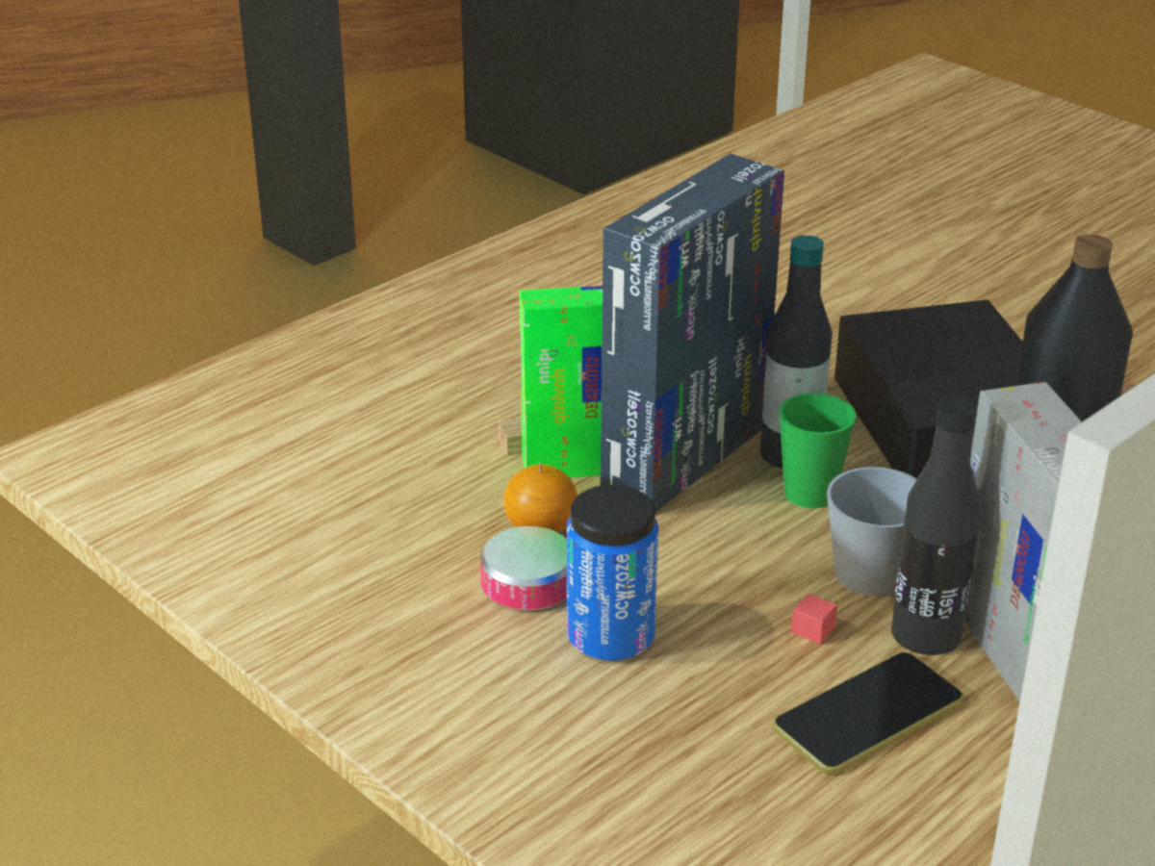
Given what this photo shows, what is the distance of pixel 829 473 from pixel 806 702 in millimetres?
284

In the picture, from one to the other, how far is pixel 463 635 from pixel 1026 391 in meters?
0.512

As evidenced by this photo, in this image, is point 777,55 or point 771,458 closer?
point 771,458

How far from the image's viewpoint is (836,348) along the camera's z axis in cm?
196.8

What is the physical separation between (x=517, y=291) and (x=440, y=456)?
33.9cm

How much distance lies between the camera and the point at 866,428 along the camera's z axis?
183.6 centimetres

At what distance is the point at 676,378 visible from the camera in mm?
1659

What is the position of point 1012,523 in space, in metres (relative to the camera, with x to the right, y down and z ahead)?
(0.347, 0.073, 1.466)

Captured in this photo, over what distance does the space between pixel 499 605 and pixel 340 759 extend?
218 millimetres

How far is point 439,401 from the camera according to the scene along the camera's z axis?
1878 mm

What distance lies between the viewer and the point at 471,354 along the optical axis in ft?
6.418

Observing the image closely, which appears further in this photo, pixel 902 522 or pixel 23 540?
pixel 23 540

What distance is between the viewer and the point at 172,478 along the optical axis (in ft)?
5.782

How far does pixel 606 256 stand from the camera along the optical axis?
1601 mm

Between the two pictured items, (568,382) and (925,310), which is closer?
(568,382)

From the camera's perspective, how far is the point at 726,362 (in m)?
1.725

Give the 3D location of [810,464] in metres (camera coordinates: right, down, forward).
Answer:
(0.215, 0.029, 1.689)
